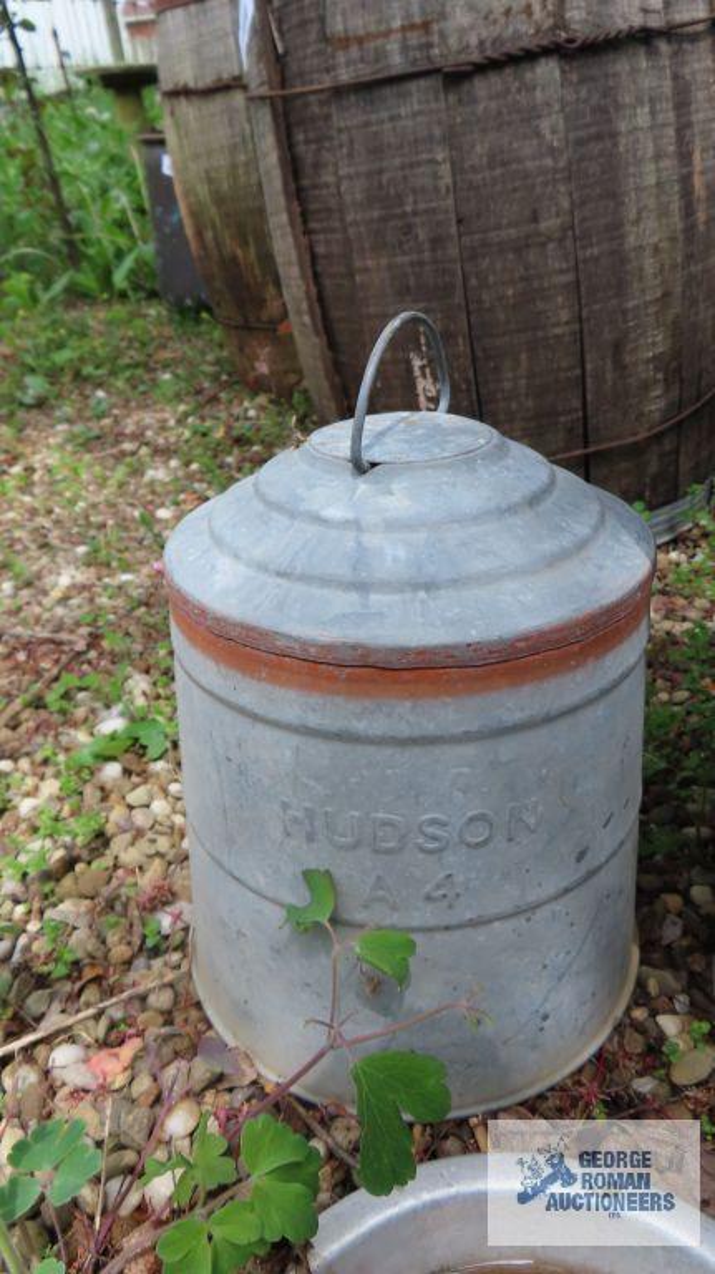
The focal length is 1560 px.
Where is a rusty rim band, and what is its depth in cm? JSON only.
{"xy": [405, 675], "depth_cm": 76.5}
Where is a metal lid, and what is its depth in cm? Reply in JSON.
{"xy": [408, 546], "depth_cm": 79.5}
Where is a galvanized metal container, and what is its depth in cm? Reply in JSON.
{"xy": [412, 739], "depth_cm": 78.0}
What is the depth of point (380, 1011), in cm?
85.8
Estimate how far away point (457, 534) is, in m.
0.800
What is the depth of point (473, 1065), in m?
0.889
